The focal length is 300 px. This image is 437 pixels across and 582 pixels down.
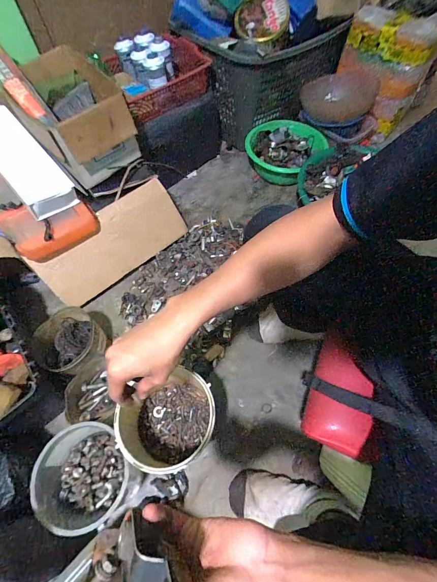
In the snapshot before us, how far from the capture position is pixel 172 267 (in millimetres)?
902

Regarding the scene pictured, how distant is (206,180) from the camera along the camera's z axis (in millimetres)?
1061

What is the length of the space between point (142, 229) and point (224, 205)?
30.0 centimetres

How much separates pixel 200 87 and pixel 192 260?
504 mm

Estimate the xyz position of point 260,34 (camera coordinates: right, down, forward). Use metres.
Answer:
(0.111, -0.671, 0.790)

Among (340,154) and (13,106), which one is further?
(340,154)

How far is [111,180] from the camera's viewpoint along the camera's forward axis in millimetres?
844

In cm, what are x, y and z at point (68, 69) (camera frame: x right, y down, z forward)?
(-42.2, -62.2, 84.9)

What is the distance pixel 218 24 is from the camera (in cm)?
84.3

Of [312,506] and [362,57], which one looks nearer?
[312,506]

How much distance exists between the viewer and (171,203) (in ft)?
2.902

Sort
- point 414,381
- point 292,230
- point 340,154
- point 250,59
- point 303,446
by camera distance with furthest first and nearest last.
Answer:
point 340,154, point 250,59, point 303,446, point 414,381, point 292,230

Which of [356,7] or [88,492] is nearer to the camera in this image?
[88,492]

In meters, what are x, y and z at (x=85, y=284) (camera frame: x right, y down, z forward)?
(-0.376, -0.019, 0.856)

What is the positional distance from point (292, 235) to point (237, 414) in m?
0.512

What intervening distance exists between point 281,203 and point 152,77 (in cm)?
53.8

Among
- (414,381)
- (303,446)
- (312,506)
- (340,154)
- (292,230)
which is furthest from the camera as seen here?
(340,154)

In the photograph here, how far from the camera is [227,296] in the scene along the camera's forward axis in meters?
0.358

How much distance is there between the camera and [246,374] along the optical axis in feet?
2.542

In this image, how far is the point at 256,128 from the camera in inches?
39.21

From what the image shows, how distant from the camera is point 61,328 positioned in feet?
2.411

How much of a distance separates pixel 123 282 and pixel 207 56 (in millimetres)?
698

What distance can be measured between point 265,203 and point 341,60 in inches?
20.00
